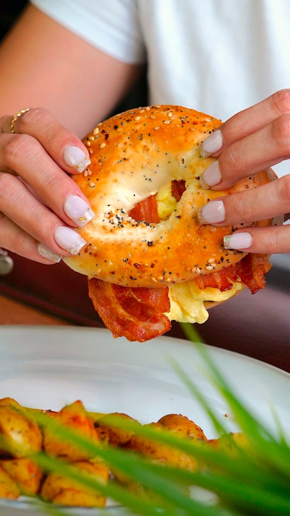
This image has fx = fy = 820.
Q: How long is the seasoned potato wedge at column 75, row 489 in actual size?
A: 36 mm
